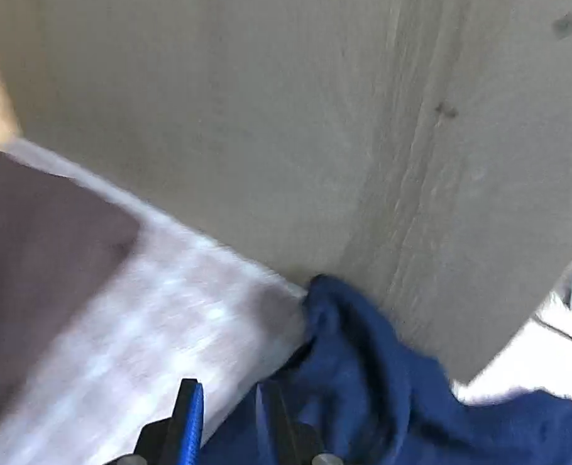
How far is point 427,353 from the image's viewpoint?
0.765 ft

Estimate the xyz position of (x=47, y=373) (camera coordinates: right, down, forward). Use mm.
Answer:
(-168, 97, 225)

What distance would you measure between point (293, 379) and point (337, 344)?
3.5 centimetres

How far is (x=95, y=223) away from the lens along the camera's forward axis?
0.286 m

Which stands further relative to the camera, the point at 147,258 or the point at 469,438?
the point at 147,258

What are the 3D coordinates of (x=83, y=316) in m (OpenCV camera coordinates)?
(-0.147, 0.059, 0.252)

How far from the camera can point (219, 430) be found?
19.9cm

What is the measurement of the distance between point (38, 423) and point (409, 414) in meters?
0.245

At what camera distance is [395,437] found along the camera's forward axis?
193mm

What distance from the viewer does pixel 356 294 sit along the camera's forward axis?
23.6 centimetres

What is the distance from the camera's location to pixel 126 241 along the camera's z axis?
29.2cm

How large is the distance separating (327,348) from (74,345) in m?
0.176

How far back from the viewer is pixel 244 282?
26.7cm

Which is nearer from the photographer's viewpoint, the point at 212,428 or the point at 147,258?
the point at 212,428

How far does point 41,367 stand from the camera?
22.7cm

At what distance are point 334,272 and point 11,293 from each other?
0.233m
